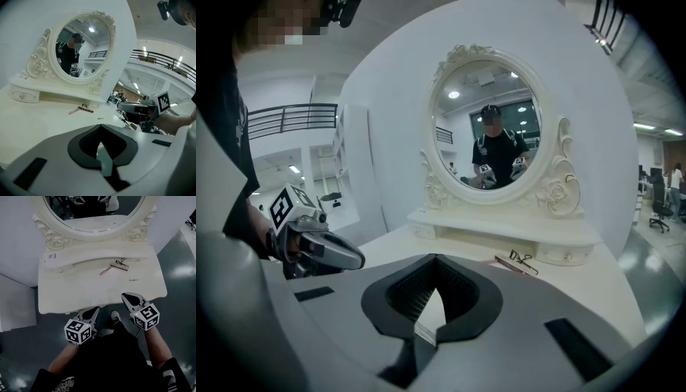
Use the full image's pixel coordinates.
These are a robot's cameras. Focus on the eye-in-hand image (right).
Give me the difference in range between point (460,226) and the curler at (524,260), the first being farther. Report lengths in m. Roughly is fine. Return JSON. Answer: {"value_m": 0.13}
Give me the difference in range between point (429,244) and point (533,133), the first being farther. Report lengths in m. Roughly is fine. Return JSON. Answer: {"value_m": 0.17}
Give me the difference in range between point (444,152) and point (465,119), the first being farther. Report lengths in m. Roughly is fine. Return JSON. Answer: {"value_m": 0.10}
